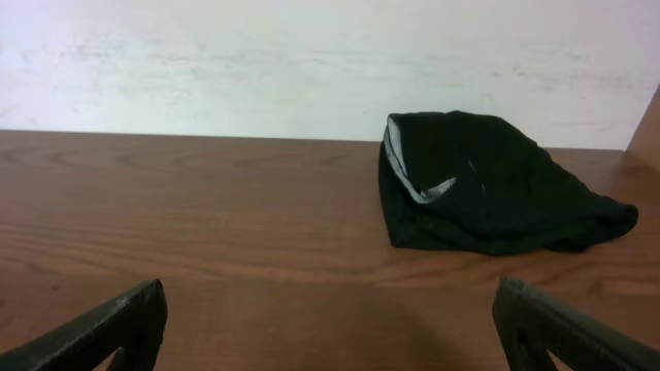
Query: What distance separates the spot at (468,260) from the camera, in centimeters?
Result: Close to 35.5 cm.
Query: Does the spot at (563,81) lie beyond 100 cm of the camera? Yes or no?
Result: No.
Query: depth of the spot at (228,39)
(Unit: centimeters)
Result: Looks like 53.7 cm.
Query: which one is more distant the spot at (549,204) or the spot at (282,187)
Result: The farther one is the spot at (282,187).
